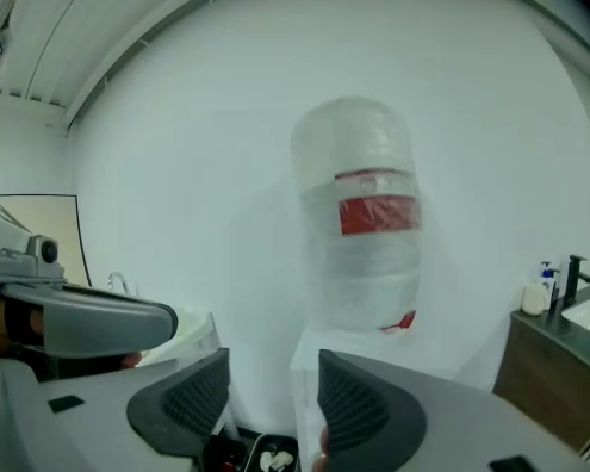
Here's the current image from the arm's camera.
Which of the two, point (x=317, y=119) or point (x=169, y=154), is further from the camera?
For point (x=317, y=119) versus point (x=169, y=154), the deeper object is point (x=169, y=154).
Between the spot at (x=378, y=213) and point (x=272, y=377), what's the distance?
The direct distance between the spot at (x=378, y=213) and point (x=272, y=377) works out to 71.3 centimetres.
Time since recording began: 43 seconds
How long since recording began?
It has been 43 seconds since recording began.
depth of point (x=340, y=219)
In camera coordinates, point (x=340, y=219) has a depth of 29.9 centimetres.
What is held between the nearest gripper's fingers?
nothing
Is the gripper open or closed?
open
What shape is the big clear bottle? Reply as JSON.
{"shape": "cylindrical"}
i need the depth for the spot at (x=378, y=213)
The range from the camera to the spot at (x=378, y=213) is 27.6 centimetres.
